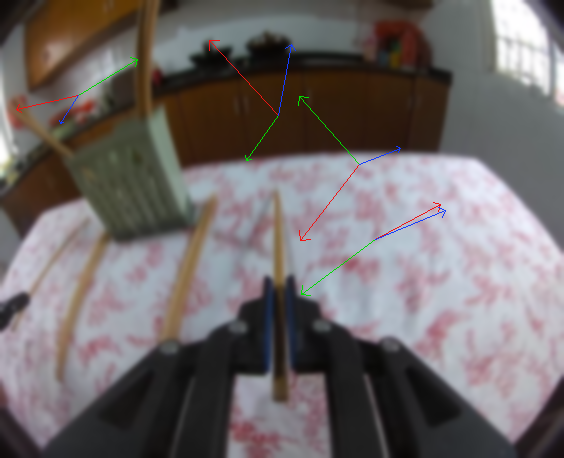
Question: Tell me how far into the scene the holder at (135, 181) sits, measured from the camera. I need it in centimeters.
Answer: Around 19.9 cm.

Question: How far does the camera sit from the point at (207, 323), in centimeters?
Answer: Close to 16.9 cm.

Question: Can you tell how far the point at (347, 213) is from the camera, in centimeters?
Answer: I'd estimate 26.1 cm.

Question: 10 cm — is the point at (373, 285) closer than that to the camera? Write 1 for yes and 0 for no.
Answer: 0

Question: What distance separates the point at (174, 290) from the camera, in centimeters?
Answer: Looks like 19.2 cm.

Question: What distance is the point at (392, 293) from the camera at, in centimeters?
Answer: 17.7 cm or so.

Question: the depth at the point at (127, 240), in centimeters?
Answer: I'd say 25.0 cm.

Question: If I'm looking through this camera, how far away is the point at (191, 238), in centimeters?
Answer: Somewhere near 24.6 cm.

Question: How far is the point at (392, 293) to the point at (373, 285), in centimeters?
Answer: Somewhere around 2.0 cm.

